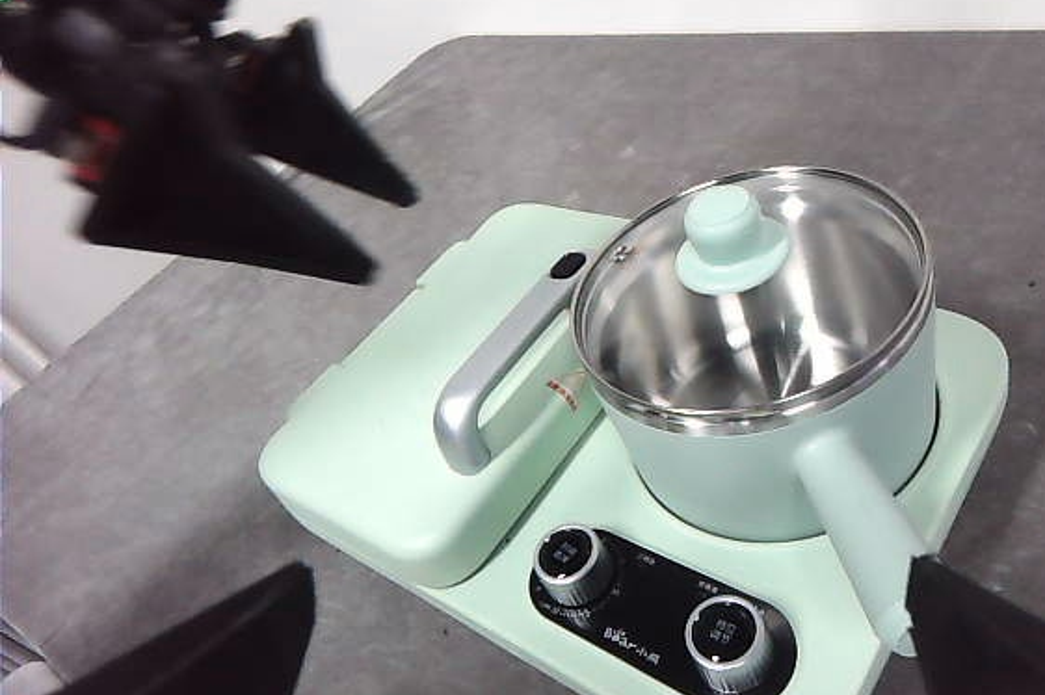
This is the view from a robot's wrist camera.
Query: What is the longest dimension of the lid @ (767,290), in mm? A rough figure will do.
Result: 153 millimeters
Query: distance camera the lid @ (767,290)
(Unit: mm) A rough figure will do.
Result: 347 millimeters
